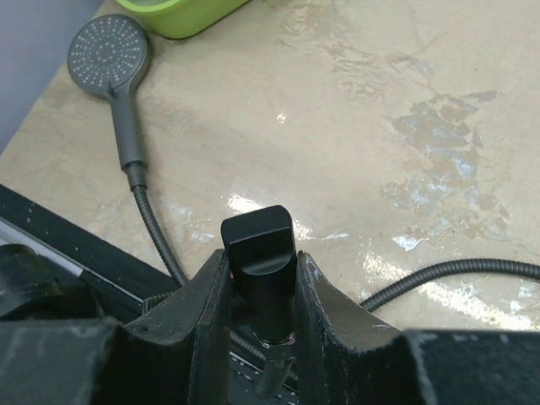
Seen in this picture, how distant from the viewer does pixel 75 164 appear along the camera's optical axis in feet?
1.639

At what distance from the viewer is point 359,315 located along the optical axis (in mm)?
84

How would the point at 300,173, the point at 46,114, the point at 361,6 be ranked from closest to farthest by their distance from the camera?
the point at 300,173
the point at 361,6
the point at 46,114

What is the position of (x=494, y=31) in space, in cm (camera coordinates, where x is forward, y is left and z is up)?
(44.0, -26.2, 19.8)

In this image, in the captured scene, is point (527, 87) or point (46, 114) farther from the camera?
point (46, 114)

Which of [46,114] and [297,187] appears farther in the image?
[46,114]

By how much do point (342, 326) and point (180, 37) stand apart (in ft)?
1.727

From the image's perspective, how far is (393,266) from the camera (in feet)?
1.237

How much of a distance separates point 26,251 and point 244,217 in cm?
29.3

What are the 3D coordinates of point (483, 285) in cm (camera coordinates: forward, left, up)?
(35.5, -20.5, -8.0)

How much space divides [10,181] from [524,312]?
634mm

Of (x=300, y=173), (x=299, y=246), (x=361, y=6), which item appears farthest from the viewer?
(x=361, y=6)

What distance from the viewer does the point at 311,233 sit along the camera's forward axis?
405 millimetres

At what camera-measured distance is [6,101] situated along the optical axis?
0.536 metres

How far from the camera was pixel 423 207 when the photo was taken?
39.1cm

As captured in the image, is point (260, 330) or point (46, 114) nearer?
point (260, 330)

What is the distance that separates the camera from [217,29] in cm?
52.5

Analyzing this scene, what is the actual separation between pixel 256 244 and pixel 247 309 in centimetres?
3.0

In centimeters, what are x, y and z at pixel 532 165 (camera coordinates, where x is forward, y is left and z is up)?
(38.2, -26.9, 3.8)

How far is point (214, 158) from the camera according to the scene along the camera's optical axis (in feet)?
1.509

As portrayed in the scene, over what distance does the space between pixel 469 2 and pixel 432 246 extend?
0.309m

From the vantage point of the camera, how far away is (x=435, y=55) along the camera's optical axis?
17.53 inches

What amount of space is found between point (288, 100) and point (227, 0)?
161mm
